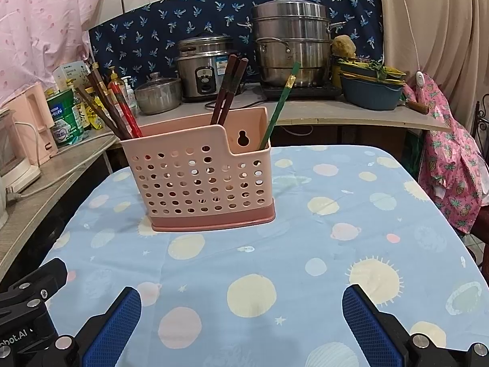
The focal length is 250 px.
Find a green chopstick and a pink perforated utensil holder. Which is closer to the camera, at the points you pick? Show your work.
Green chopstick: pixel (297, 65), depth ≈ 27.0 cm
Pink perforated utensil holder: pixel (201, 175), depth ≈ 30.0 cm
Compare the depths: 27.0 < 30.0
Closer to the camera: green chopstick
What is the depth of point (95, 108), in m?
0.238
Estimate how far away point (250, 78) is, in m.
1.070
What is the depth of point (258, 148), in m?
0.315
